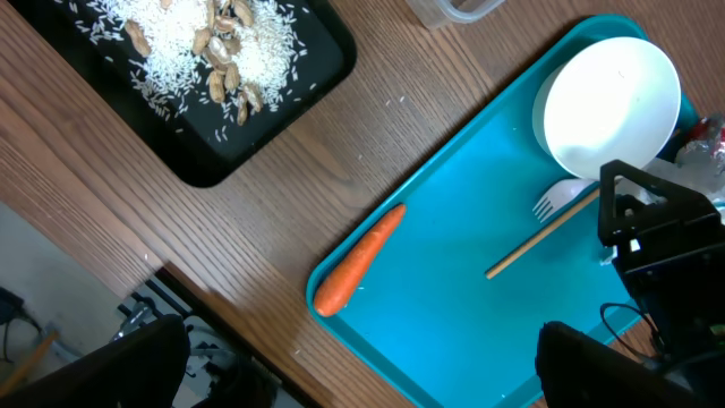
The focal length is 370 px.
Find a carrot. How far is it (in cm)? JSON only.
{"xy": [335, 290], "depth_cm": 36.0}
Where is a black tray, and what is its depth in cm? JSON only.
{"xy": [199, 158], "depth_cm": 34.2}
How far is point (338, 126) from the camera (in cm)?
34.4
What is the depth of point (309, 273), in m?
0.381
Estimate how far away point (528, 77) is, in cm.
33.5
